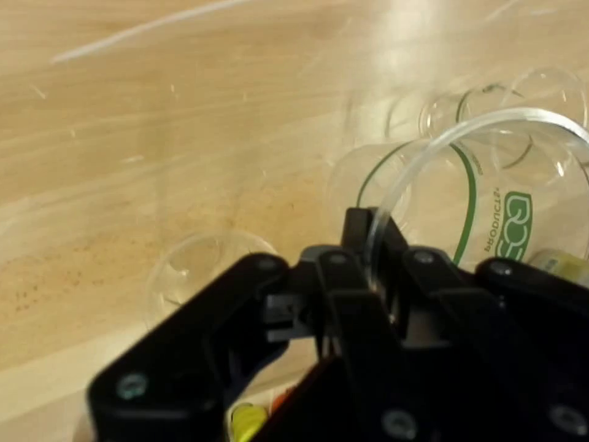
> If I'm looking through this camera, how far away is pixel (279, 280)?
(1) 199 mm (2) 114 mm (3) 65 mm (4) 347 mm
2
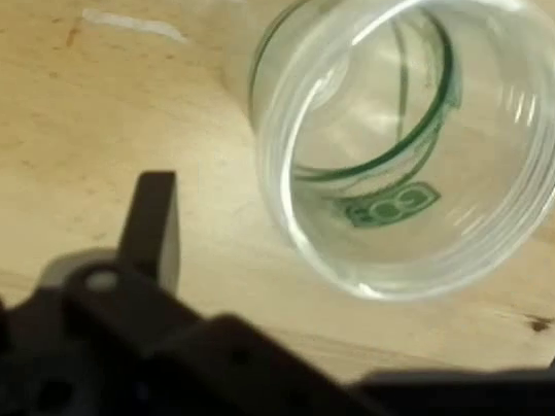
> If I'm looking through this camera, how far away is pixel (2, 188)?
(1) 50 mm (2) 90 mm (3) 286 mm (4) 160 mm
3
